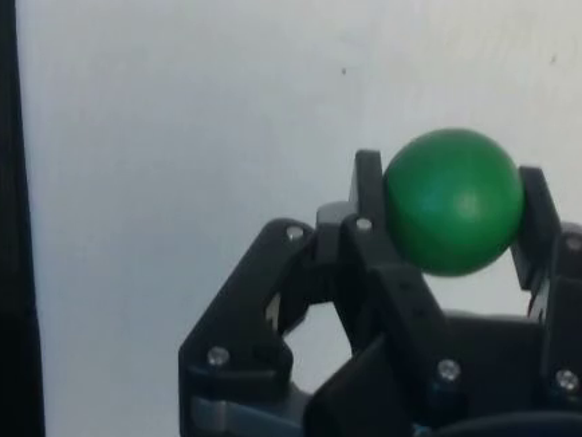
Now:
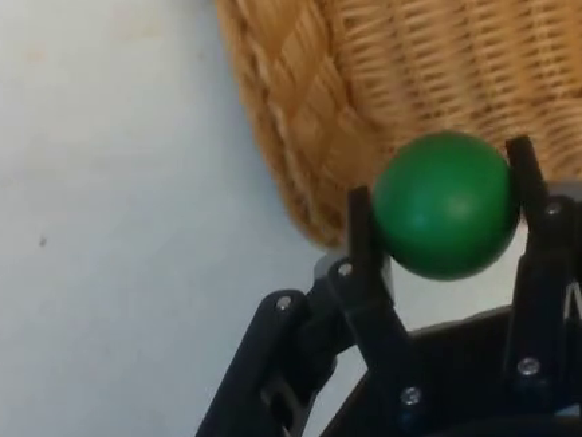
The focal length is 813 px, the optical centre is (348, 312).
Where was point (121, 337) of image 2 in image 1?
out of view
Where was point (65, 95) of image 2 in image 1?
out of view
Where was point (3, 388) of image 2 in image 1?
out of view
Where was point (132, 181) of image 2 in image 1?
out of view
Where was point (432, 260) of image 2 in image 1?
moved
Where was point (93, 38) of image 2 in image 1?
out of view
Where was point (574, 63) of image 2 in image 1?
out of view
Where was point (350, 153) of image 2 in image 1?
out of view
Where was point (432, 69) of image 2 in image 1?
out of view
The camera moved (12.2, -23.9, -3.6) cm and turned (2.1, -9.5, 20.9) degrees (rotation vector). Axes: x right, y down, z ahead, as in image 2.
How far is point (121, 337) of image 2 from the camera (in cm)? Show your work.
Same point in image 1: out of view, so can't triangulate
Estimated depth ≈ 43.1 cm
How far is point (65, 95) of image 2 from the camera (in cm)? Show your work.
Same point in image 1: out of view, so can't triangulate
Estimated depth ≈ 36.5 cm
